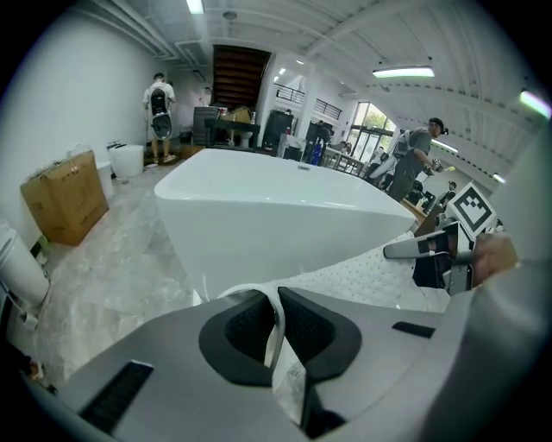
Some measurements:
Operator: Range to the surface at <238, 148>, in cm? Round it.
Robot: about 258 cm
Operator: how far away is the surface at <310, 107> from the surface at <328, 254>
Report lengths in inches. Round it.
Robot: about 137 in
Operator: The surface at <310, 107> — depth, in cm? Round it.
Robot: about 241 cm
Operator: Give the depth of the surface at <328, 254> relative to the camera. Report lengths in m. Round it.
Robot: about 0.52 m
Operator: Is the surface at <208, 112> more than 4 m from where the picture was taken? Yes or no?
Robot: no
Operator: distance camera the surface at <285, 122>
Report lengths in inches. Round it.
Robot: about 107 in
